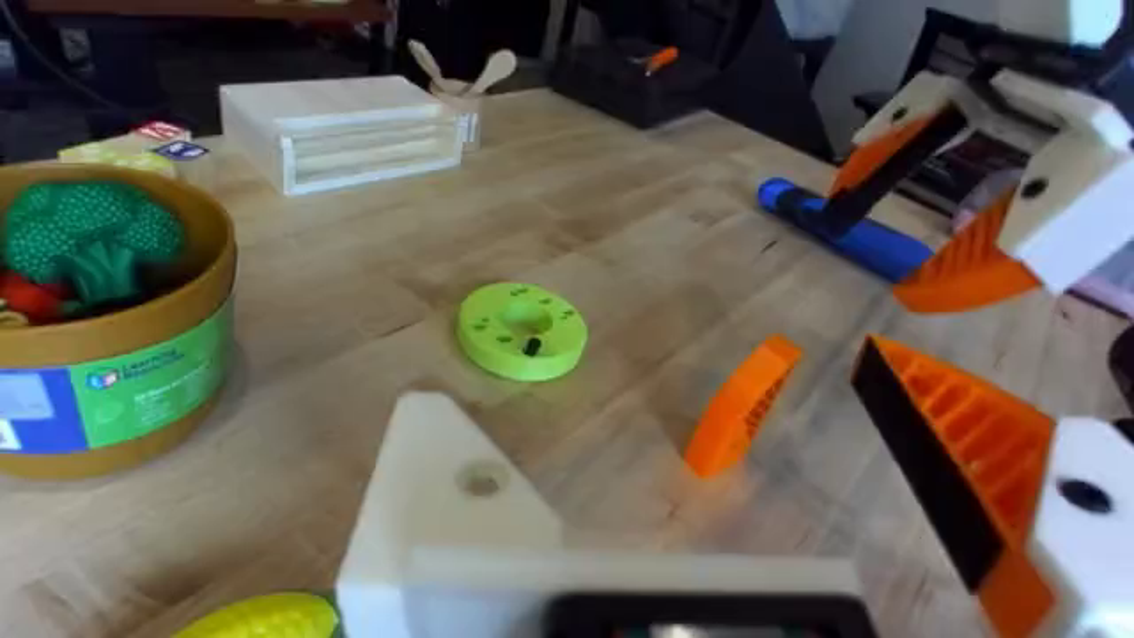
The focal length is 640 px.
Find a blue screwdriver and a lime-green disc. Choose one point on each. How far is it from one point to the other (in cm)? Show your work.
Blue screwdriver: at (846, 227), depth ≈ 40.5 cm
Lime-green disc: at (520, 330), depth ≈ 46.3 cm
Offset in the image plane ≈ 21.8 cm
Depth offset = 46.3 − 40.5 = 5.8 cm
Total distance = √(offset in the image plane² + depth offset²) = √(21.8² + 5.8²) = 22.6 cm
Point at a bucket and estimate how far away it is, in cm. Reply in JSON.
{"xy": [107, 355], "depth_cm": 26.5}
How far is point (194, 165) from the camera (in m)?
0.519
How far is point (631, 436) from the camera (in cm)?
41.1
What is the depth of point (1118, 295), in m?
0.729
